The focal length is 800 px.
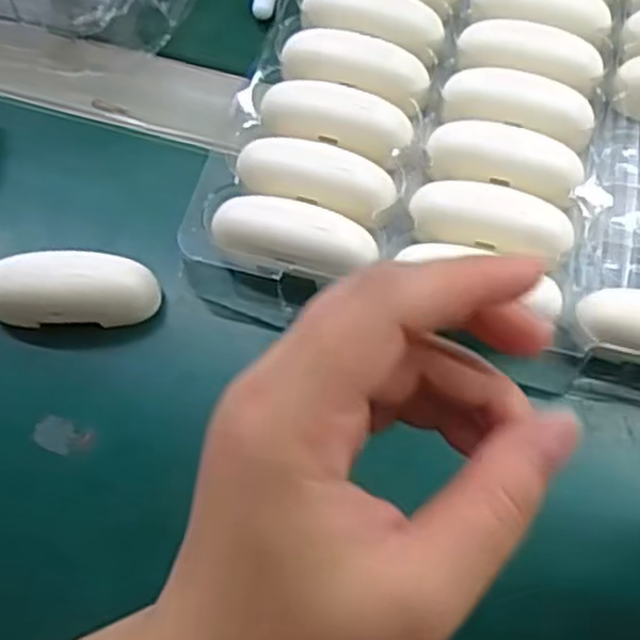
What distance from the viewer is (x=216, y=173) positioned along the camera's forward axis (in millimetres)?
333

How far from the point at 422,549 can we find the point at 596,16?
28.8 cm

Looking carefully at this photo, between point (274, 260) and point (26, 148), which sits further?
point (26, 148)

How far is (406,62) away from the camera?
349 mm

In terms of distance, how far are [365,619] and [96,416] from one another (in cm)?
18.1

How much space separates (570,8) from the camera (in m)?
0.360

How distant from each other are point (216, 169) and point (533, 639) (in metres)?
0.218

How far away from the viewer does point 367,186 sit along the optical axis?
326 mm

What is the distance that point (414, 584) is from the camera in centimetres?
17.6

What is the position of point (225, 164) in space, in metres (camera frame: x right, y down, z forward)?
(-0.039, -0.065, 0.337)

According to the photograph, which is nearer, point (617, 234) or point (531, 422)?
point (531, 422)

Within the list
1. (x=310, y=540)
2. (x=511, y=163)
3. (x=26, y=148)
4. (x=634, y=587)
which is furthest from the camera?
(x=26, y=148)

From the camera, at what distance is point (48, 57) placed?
0.381 m

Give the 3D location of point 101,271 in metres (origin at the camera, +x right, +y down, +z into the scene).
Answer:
(-0.085, -0.019, 0.323)

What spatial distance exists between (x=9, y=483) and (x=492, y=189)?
0.220 metres

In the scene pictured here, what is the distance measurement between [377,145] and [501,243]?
6.8cm

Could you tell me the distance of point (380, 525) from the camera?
182 millimetres

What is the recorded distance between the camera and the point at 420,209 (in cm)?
32.9

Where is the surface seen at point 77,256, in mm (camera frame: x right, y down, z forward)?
(-95, -25, 324)

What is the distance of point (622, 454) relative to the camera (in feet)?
1.014

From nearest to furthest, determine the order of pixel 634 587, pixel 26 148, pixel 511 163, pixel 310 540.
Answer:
pixel 310 540, pixel 634 587, pixel 511 163, pixel 26 148

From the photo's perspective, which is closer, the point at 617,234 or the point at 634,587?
the point at 634,587

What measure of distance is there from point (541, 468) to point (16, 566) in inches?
8.40
